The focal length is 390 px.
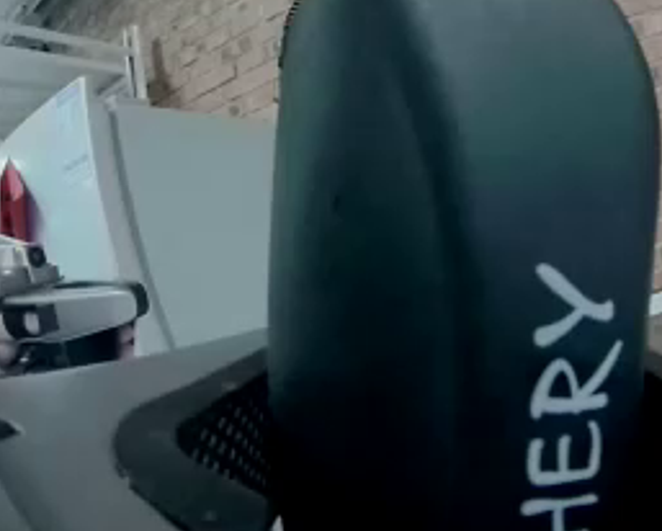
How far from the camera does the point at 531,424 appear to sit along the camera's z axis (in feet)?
0.222

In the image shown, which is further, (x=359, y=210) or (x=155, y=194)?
(x=155, y=194)

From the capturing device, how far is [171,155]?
674 mm

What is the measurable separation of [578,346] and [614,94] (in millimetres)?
52

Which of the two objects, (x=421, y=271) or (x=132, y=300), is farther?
(x=132, y=300)

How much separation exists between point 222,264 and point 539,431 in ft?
2.327

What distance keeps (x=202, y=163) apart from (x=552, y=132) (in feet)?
2.437

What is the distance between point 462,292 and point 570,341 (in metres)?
0.023

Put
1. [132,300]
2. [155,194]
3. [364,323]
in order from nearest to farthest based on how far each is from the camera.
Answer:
[364,323], [132,300], [155,194]

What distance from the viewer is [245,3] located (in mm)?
1046

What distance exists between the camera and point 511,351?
66mm

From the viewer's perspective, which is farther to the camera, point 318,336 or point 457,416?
point 318,336

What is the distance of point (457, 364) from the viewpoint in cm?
6.9

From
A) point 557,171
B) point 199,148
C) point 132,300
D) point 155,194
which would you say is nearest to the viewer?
point 557,171

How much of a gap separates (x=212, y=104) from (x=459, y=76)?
50.42 inches

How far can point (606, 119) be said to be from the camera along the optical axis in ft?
0.192

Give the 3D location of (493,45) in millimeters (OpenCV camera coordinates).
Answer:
(28, -39, 58)

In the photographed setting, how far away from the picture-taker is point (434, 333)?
7.0 cm

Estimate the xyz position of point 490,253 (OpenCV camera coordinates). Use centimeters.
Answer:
(2.6, -0.1, 6.3)

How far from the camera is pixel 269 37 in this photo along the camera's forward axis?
1.033 metres

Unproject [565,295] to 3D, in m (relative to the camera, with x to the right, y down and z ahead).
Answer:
(0.041, 0.007, 0.063)

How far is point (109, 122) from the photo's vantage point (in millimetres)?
574

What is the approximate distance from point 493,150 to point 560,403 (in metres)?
0.050
